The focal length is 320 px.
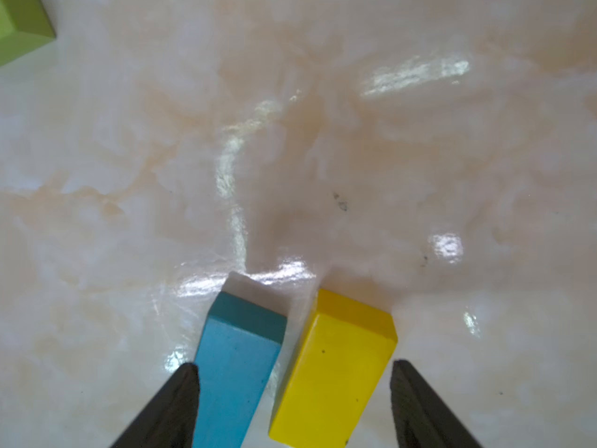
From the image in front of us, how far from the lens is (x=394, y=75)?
3.88 inches

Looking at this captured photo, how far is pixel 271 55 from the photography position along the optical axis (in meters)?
0.099

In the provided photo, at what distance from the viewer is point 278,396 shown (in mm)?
136

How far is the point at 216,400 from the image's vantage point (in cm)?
12.8

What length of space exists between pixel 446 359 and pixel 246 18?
0.139 metres

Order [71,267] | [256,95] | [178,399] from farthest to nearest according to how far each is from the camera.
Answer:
[71,267]
[256,95]
[178,399]

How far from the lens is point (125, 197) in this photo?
0.394 ft

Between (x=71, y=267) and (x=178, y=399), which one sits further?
(x=71, y=267)

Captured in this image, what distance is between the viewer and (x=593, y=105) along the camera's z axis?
0.319ft

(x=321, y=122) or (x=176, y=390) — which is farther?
(x=321, y=122)

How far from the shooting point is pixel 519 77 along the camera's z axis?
96 millimetres

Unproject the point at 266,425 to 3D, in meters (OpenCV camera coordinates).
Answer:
(-0.015, 0.087, 0.151)

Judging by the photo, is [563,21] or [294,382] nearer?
[563,21]

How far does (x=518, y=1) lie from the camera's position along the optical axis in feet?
0.294

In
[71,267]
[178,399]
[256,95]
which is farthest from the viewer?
[71,267]

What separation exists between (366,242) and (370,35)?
65 mm

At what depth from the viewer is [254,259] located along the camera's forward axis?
12.3 centimetres

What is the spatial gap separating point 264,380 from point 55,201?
0.348 feet

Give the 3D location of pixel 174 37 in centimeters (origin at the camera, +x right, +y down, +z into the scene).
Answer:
(-4.1, -5.7, 10.0)

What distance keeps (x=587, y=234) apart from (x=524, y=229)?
2.0 centimetres

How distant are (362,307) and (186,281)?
7.1 cm

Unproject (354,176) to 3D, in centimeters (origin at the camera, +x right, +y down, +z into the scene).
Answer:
(1.9, -1.6, 11.0)

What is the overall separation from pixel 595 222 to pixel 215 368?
0.466 ft
